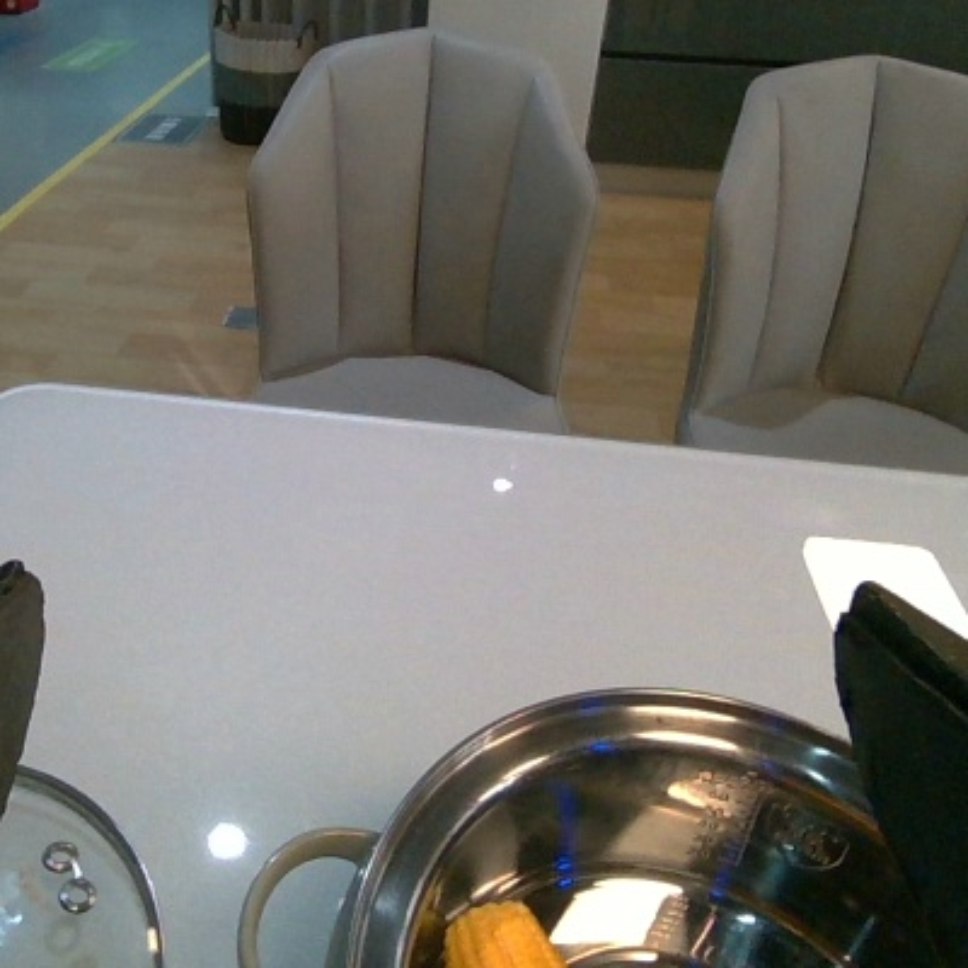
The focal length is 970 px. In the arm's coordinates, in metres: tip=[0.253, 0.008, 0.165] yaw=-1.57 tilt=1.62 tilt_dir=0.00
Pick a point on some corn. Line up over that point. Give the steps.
Corn: at (506, 935)
Going straight down, the gripper lands: below the picture
Error right in the picture ≈ 0.057 m
Error up in the picture ≈ 0.140 m
Picture right, in the arm's axes = (cos(yaw), sin(yaw)) = (cos(-1.57), sin(-1.57)) = (0.001, -1.000)
Picture up, in the arm's axes = (-sin(yaw), cos(yaw)) = (1.000, 0.001)
Move = error right × picture right + error up × picture up = 0.057 × (0.001, -1.000) + 0.140 × (1.000, 0.001) = (0.140, -0.057) m
Goal = tip + move = (0.253, 0.008) + (0.140, -0.057) = (0.393, -0.049) m
Distance to move = √(0.140² + (-0.057)²) = 0.151 m
Lined up to begin with (within 0.02 m)? 0.151 ≥ 0.02, so no
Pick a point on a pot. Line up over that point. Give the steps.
Pot: at (640, 763)
Going straight down, the gripper lands: below the picture
Error right in the picture ≈ 0.110 m
Error up in the picture ≈ 0.182 m
Picture right, in the arm's axes = (cos(yaw), sin(yaw)) = (cos(-1.57), sin(-1.57)) = (0.001, -1.000)
Picture up, in the arm's axes = (-sin(yaw), cos(yaw)) = (1.000, 0.001)
Move = error right × picture right + error up × picture up = 0.110 × (0.001, -1.000) + 0.182 × (1.000, 0.001) = (0.182, -0.110) m
Goal = tip + move = (0.253, 0.008) + (0.182, -0.110) = (0.435, -0.102) m
Distance to move = √(0.182² + (-0.110)²) = 0.213 m
Lined up to begin with (within 0.02 m)? 0.213 ≥ 0.02, so no
